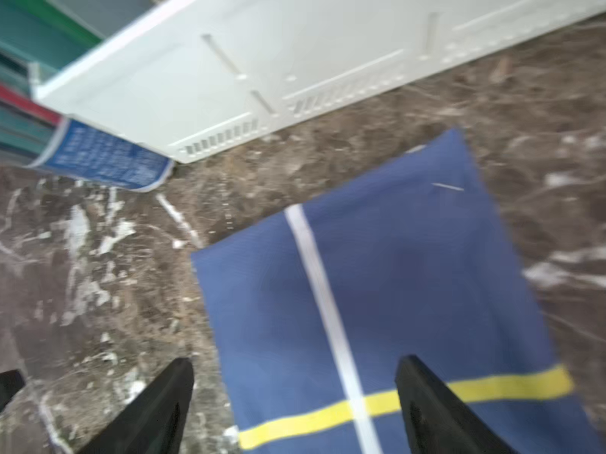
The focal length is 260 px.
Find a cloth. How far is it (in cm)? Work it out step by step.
Location: (391, 257)
Opposite edges: (236, 421), (529, 290)
Size in pixels = sqrt((529 - 236)^2 + (421 - 290)^2) = 321 px
Physical size: about 16.9 cm
Depth = focal length * physical size / size in pixels = 260 * 16.9 / 321 = 13.7 cm
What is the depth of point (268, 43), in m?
0.101
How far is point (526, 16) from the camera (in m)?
0.108
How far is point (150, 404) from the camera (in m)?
0.070
